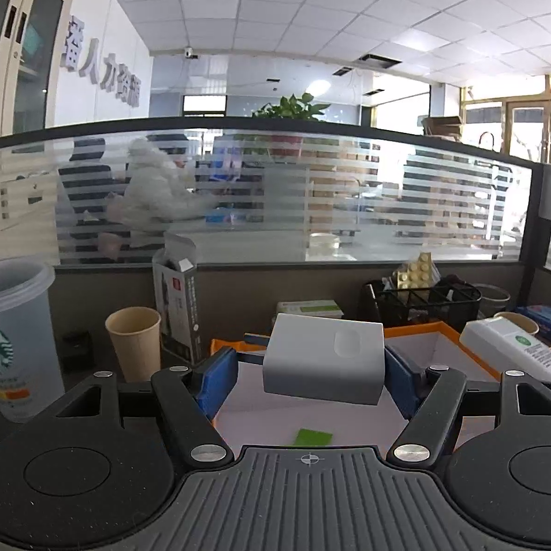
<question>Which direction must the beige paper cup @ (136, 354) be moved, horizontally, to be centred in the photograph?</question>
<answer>Right.</answer>
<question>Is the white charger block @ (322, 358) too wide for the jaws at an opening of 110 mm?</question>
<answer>No.</answer>
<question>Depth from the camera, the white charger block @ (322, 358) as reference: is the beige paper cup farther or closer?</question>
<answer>Farther.</answer>
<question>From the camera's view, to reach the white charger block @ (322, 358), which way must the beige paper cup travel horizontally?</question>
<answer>Right.</answer>
